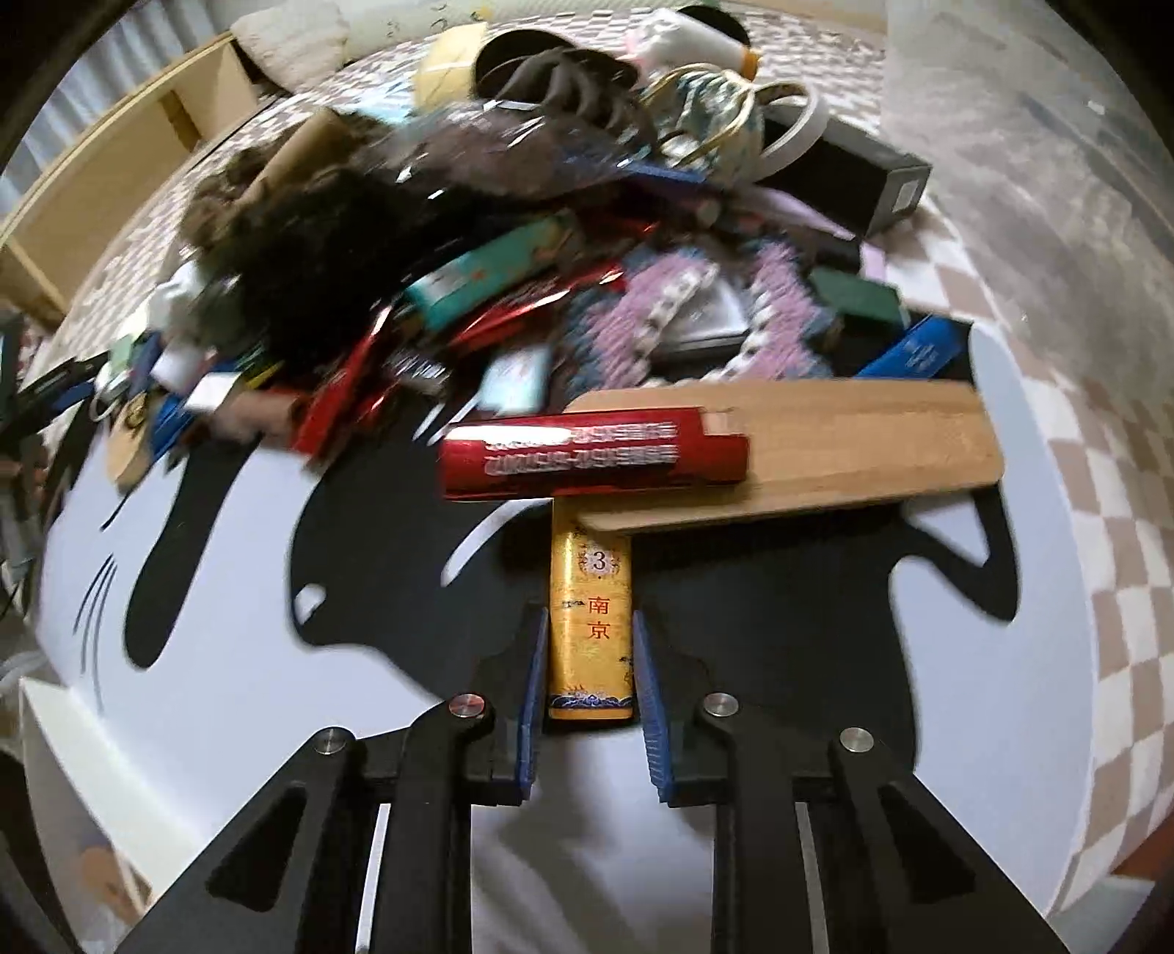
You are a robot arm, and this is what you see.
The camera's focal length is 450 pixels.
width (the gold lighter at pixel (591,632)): 22 mm
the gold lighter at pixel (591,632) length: 50 mm
